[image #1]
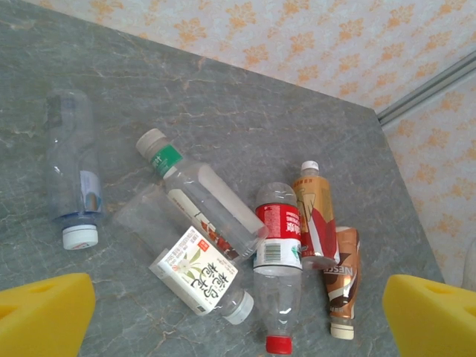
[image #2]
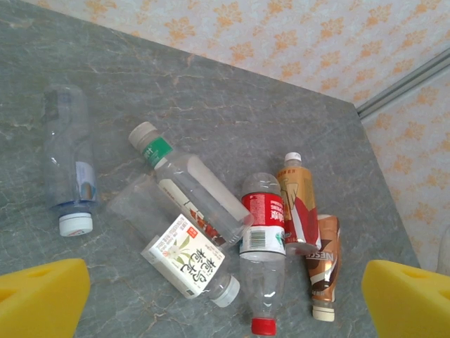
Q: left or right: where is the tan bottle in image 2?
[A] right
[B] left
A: A
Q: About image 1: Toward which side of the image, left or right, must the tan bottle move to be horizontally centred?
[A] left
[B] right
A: A
